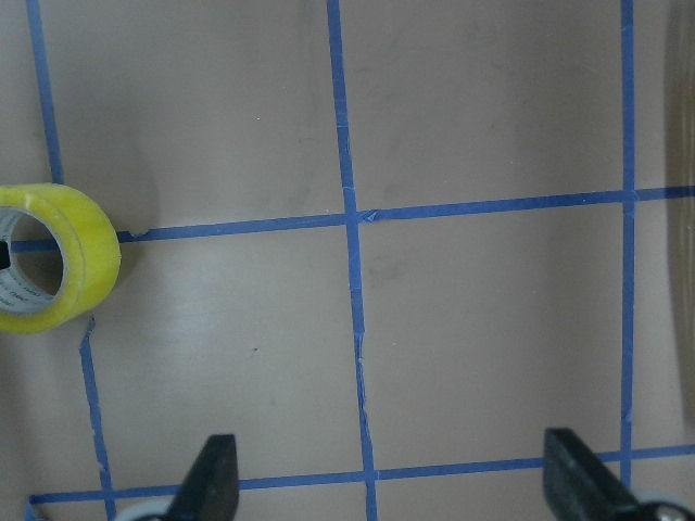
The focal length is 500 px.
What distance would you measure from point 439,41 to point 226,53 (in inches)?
6.84

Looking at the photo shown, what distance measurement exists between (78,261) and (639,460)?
0.514 m

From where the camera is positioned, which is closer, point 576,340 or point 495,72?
point 495,72

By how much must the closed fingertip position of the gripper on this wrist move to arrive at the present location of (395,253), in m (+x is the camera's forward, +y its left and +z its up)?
(0.276, -0.025, 0.063)

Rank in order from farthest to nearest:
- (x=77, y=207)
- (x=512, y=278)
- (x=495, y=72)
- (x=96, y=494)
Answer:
(x=96, y=494) > (x=512, y=278) > (x=495, y=72) > (x=77, y=207)

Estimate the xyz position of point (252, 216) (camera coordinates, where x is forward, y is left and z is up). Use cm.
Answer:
(43.0, 8.7, 3.5)

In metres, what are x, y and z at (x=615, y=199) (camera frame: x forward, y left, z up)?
(0.430, -0.224, 0.050)

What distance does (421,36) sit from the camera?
0.408m

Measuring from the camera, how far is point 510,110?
0.418 metres

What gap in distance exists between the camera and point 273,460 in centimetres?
46.5

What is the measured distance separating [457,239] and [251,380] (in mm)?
223

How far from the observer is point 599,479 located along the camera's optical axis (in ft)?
0.381

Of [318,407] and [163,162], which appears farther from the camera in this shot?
[318,407]

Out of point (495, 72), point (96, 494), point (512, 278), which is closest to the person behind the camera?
point (495, 72)

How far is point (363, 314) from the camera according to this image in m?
0.444

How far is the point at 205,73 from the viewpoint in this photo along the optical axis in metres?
0.411

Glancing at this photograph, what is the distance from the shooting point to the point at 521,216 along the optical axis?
432mm

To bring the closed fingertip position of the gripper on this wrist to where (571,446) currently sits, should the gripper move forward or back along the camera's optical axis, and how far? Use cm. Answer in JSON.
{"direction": "back", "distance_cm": 2.8}

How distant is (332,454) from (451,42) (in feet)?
1.231

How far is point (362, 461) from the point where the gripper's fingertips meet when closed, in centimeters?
33.3

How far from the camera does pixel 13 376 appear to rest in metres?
0.449

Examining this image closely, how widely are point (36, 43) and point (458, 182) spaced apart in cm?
36.5

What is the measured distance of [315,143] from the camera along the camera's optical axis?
421mm

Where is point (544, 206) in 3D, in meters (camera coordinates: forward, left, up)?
(0.430, -0.163, 0.043)

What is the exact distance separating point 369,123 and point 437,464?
0.315 meters

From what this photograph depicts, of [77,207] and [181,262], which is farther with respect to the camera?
[181,262]

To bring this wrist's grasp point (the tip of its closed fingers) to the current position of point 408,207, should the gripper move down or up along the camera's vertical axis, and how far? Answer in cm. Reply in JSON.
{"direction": "up", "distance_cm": 10.2}
